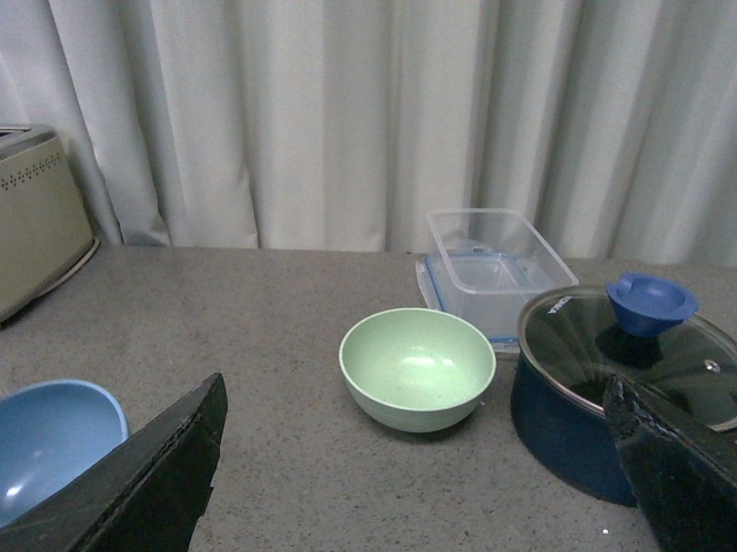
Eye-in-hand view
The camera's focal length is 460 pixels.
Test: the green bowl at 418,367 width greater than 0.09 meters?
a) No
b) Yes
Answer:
b)
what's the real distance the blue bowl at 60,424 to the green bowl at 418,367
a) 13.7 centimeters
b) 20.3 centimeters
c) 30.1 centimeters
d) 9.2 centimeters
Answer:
c)
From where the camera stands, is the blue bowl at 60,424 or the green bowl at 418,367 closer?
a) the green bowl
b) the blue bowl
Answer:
b)
